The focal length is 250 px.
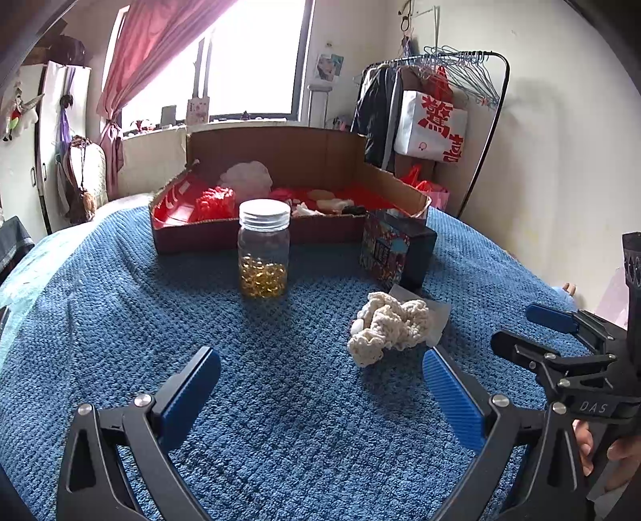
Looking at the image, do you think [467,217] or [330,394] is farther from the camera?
[467,217]

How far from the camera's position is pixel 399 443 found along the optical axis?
113mm

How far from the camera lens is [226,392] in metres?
0.13

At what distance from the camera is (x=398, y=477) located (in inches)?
3.72

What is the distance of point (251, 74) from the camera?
1384 millimetres

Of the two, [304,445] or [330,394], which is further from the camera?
[330,394]

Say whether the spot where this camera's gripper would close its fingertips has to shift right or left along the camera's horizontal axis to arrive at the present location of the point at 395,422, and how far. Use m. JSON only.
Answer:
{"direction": "right", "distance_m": 0.045}

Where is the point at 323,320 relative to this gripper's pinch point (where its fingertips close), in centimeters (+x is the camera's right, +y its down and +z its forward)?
(0.2, -0.1, 6.6)

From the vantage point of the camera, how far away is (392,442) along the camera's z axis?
11.4cm

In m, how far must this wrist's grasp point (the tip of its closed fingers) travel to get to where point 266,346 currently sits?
0.06

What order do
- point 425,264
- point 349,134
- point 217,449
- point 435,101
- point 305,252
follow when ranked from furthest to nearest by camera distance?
point 435,101 > point 349,134 > point 305,252 > point 425,264 > point 217,449

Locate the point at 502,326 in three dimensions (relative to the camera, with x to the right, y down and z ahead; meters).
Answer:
(0.191, 0.051, 0.204)

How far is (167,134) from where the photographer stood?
137.1cm

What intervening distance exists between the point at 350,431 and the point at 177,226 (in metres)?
0.24

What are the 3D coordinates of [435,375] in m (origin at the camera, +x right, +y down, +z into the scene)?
(0.051, 0.043, 0.095)

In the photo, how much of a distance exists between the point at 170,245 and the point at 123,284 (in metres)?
0.07

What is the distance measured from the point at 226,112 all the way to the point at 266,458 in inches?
82.80

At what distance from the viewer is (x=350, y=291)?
231 millimetres

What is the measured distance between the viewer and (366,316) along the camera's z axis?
0.18 metres

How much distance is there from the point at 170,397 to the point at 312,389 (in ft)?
0.31

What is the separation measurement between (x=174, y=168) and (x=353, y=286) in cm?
194.0

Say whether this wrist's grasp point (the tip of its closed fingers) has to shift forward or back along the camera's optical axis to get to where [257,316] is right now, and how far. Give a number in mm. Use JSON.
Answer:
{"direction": "forward", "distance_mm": 61}

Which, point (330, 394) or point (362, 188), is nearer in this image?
point (330, 394)

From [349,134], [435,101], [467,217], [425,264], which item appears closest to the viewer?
[425,264]

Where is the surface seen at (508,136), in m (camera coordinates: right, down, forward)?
(0.812, -0.615, 0.701)

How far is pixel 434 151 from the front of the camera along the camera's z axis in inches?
37.03

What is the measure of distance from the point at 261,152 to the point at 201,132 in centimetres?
13.1
